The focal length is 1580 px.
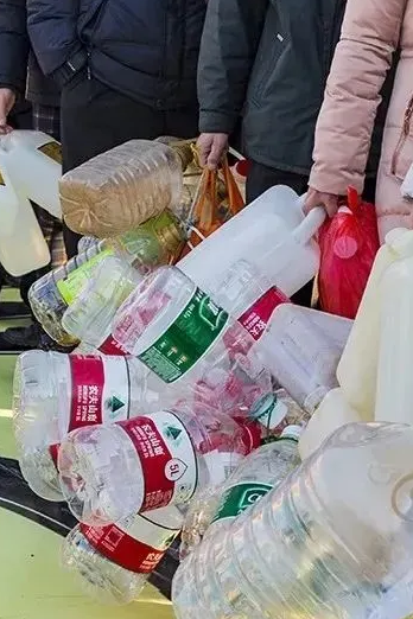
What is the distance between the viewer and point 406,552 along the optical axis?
7.47 feet

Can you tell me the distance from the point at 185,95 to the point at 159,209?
487 millimetres

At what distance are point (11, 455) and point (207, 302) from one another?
1.11m

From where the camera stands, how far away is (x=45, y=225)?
5.53m

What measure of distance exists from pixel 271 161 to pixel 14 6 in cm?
152

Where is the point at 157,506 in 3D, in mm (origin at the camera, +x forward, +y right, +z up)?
(3171, -98, -393)

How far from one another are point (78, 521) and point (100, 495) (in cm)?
29

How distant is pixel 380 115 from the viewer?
374 centimetres

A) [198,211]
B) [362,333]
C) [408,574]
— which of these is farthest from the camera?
[198,211]

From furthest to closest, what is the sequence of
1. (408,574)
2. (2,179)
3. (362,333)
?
1. (2,179)
2. (362,333)
3. (408,574)

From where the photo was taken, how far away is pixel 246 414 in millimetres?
3403

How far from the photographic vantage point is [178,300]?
350 centimetres

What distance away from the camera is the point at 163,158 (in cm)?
431

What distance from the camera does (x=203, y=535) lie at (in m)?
3.01

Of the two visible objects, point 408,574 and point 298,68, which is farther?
point 298,68

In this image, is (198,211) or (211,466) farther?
(198,211)

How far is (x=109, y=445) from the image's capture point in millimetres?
3188

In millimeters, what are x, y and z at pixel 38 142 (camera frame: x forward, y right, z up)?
(5135, -548, 543)

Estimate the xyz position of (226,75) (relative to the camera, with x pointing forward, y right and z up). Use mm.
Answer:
(4026, 50, 599)

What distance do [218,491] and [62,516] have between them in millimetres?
862

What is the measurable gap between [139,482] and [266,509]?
648 mm

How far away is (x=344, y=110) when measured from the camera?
349 centimetres

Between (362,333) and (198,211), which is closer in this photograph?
(362,333)
